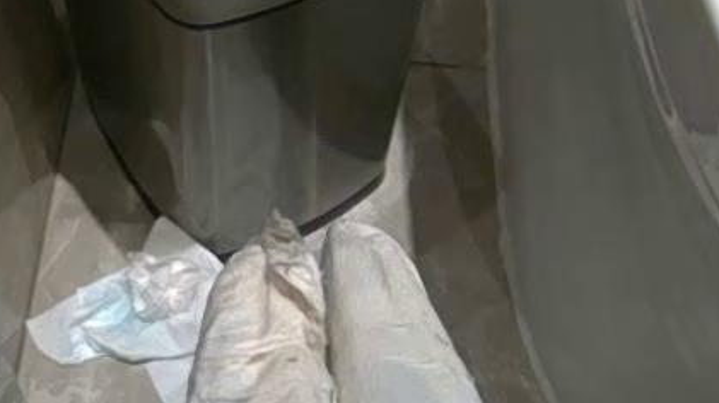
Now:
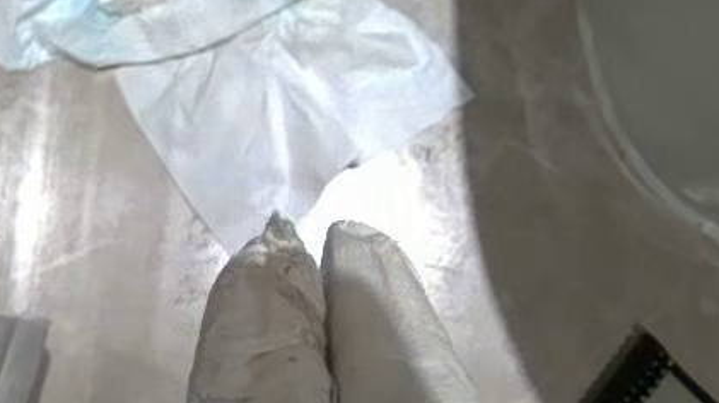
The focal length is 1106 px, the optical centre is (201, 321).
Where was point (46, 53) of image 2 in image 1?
[92, 351]
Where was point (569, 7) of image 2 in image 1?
[510, 316]
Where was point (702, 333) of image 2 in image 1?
out of view
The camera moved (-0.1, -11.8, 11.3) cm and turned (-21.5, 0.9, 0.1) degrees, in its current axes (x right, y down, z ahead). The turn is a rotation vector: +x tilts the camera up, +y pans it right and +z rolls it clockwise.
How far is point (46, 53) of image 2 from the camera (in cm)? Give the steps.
Match in image 1: (92, 351)
Lens distortion: small
Corrected for the turn = (92, 351) rotated by (21.5, -0.9, -0.1) degrees = (66, -80)
Shift in y = -80 − 53 = -133 px
Pixels from centre = -80 − 321 = -401 px
Depth = (focal length × move down − pixels from centre × move ahead) ÷ shift = (1106 × (-11.8) − (-401) × 11.3) ÷ (-133) = (-13050.8 − (-4531.3)) ÷ (-133) = -8519.5 ÷ (-133) = 64.1 cm
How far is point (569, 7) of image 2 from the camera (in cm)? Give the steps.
Match in image 1: (510, 316)
Lens distortion: small
Corrected for the turn = (510, 316) rotated by (21.5, -0.9, -0.1) degrees = (514, -120)
Shift in y = -120 − 7 = -127 px
Pixels from centre = -120 − 321 = -441 px
Depth = (focal length × move down − pixels from centre × move ahead) ÷ shift = (1106 × (-11.8) − (-441) × 11.3) ÷ (-127) = (-13050.8 − (-4983.3)) ÷ (-127) = -8067.5 ÷ (-127) = 63.5 cm
